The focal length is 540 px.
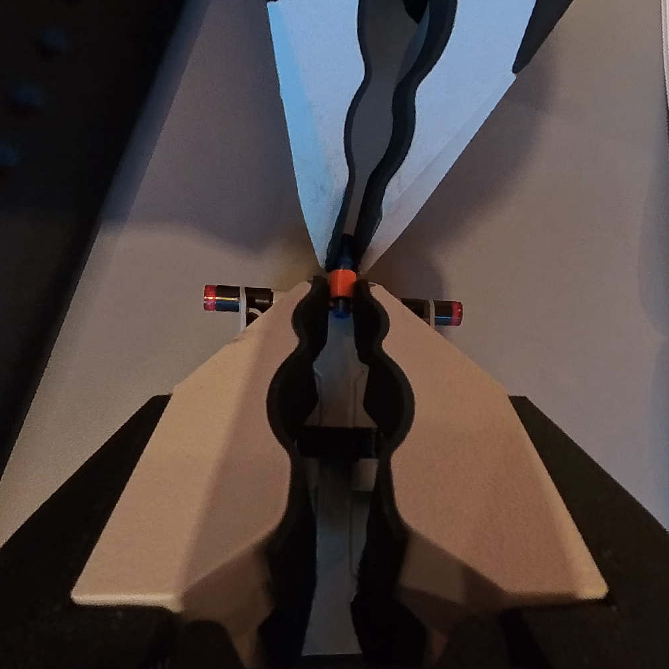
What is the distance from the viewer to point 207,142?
0.655 ft

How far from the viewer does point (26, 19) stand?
179mm

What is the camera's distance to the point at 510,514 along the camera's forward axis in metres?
0.073

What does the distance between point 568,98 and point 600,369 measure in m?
0.112

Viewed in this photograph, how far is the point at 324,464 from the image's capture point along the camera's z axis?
7.11 inches

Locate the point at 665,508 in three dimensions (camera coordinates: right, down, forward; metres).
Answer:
(0.121, 0.064, 0.191)

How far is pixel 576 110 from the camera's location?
21.8cm

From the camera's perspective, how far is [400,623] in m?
0.173

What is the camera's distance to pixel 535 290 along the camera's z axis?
0.201 meters

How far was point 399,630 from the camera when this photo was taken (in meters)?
0.173

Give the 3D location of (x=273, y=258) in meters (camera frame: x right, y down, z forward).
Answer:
(-0.021, -0.027, 0.194)

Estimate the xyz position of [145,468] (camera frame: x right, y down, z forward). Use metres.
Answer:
(-0.028, 0.021, 0.082)

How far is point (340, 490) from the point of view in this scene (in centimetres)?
18.0
